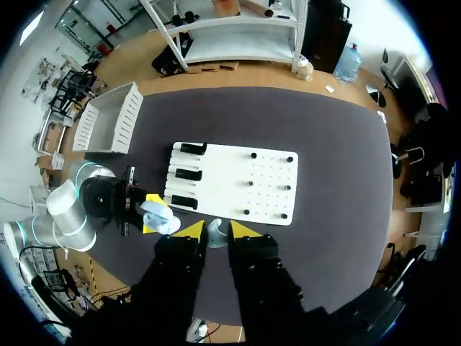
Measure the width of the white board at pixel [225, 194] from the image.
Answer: 15.8 centimetres
